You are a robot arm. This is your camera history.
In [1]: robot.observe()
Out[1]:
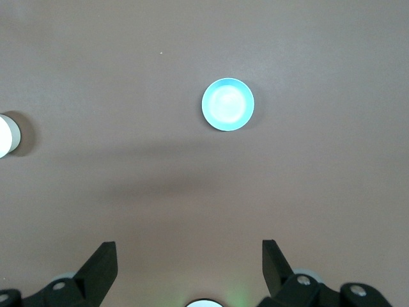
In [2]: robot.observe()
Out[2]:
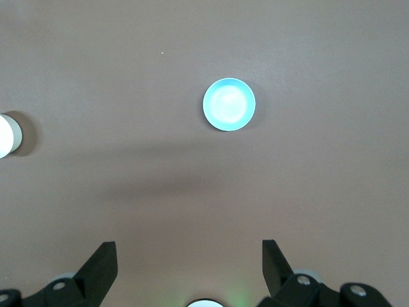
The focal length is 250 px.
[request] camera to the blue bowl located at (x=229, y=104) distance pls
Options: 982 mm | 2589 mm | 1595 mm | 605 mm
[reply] 605 mm
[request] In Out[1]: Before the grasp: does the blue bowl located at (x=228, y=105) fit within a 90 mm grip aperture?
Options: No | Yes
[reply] No
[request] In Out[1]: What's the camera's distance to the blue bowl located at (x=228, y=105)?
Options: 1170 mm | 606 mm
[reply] 606 mm
